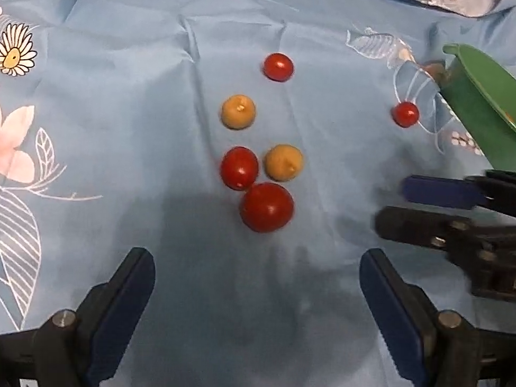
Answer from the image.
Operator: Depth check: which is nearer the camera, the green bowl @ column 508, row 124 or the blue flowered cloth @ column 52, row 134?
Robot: Looks like the blue flowered cloth.
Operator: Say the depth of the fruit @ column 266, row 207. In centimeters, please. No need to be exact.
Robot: It's 19 centimeters away.
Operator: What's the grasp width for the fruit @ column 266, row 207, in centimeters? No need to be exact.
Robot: The fruit @ column 266, row 207: about 3 centimeters.
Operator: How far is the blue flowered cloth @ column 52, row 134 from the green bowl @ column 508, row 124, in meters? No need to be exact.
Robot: Roughly 0.40 meters.
